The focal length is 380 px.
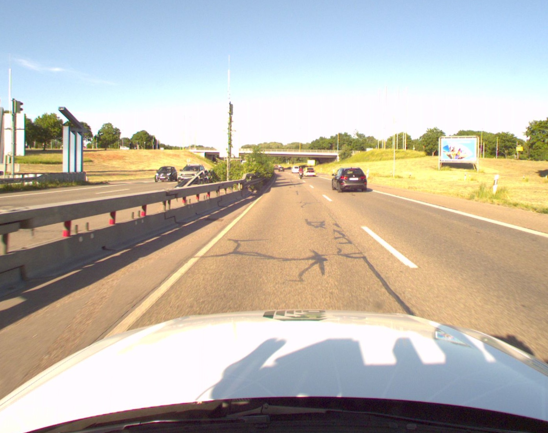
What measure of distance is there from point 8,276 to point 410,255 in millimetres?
5796

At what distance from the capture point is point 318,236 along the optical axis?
27.8 ft

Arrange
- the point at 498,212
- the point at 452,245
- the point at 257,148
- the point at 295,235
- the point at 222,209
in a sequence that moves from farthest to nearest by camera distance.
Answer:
1. the point at 257,148
2. the point at 222,209
3. the point at 498,212
4. the point at 295,235
5. the point at 452,245

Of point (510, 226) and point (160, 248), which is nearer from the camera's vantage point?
point (160, 248)

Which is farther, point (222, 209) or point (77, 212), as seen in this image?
point (222, 209)

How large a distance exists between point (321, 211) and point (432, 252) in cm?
657

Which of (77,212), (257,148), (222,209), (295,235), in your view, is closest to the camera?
(77,212)

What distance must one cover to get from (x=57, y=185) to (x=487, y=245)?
2796cm

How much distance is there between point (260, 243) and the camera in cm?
779

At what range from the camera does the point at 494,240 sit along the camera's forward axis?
7.44 m

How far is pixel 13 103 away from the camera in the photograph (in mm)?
24943

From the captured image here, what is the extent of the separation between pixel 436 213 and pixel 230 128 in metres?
16.6

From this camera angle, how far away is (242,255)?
6.77 meters

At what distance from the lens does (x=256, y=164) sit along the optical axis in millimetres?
34131

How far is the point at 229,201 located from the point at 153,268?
10876 millimetres

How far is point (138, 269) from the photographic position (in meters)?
5.86

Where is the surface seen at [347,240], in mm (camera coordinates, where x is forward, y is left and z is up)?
(7920, -1529, -461)

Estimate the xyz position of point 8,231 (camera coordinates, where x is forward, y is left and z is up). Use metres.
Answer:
(4.83, 3.23, -0.16)

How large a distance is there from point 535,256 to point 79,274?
6966 mm

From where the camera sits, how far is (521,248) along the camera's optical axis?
6.74 metres

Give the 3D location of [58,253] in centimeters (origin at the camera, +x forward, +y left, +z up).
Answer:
(581, 314, -51)

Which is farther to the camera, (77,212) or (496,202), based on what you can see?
(496,202)

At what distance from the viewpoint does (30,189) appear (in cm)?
2451
